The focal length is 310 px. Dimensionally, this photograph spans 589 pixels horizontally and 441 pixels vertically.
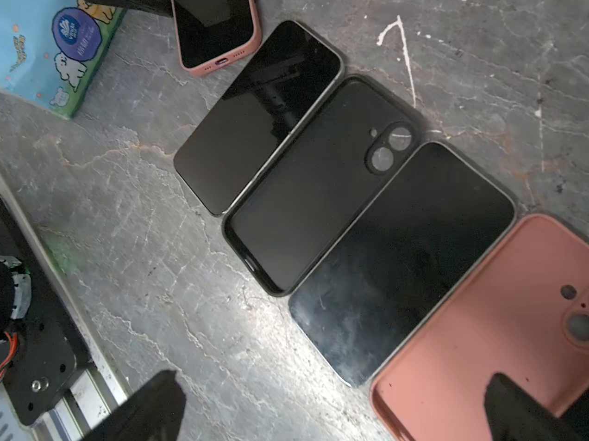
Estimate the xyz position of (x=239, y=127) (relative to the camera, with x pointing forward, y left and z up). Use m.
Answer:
(0.248, 0.041, 0.068)

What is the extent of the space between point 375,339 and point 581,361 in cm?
11.3

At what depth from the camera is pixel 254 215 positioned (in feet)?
0.773

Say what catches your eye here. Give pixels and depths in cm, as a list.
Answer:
- empty pink case (485,340): 17.1 cm

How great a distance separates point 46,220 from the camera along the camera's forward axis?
31.8cm

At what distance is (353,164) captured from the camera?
21.2cm

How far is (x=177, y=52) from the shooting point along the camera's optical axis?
11.34 inches

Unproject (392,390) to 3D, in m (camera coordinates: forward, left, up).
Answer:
(0.187, -0.061, -0.097)

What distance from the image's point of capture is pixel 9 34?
0.912 feet

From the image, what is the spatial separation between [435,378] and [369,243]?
85 mm

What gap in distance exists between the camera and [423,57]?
20.6cm

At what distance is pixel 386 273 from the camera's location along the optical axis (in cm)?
19.5

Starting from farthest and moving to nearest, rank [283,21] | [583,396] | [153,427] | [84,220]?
[84,220]
[283,21]
[583,396]
[153,427]

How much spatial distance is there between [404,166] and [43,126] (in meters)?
0.348

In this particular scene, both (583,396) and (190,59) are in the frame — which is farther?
(190,59)

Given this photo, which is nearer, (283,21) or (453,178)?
(453,178)

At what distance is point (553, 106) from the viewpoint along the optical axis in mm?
172

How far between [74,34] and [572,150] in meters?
0.395
